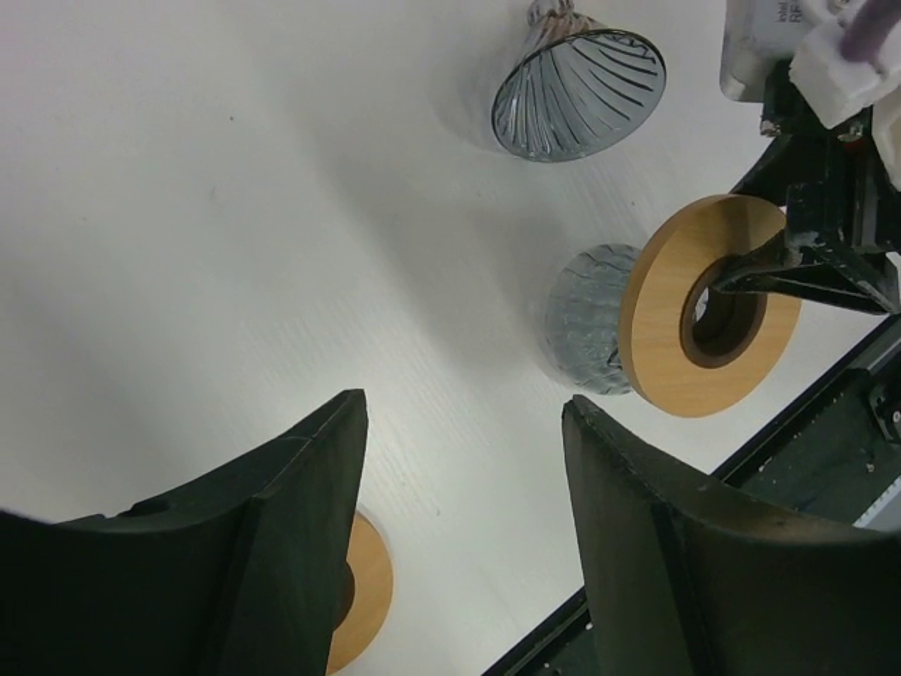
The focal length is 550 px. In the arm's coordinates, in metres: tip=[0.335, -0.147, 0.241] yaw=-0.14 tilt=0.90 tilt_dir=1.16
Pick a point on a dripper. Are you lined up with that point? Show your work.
Dripper: at (577, 96)
Going straight down, the gripper lands at: (359, 365)
Gap right in the image ≈ 0.158 m
Gap up in the image ≈ 0.192 m
Image right, in the arm's axes = (cos(yaw), sin(yaw)) = (cos(-0.14), sin(-0.14)) = (0.990, -0.140)
Image up, in the arm's axes = (-sin(yaw), cos(yaw)) = (0.140, 0.990)
Move = gap right × image right + gap up × image up = 0.158 × (0.990, -0.140) + 0.192 × (0.140, 0.990) = (0.183, 0.168) m
Goal = tip + move = (0.335, -0.147) + (0.183, 0.168) = (0.518, 0.021) m
Length of the move = √(0.183² + 0.168²) = 0.248 m
Lined up (within 0.02 m)? 0.248 ≥ 0.02, so no
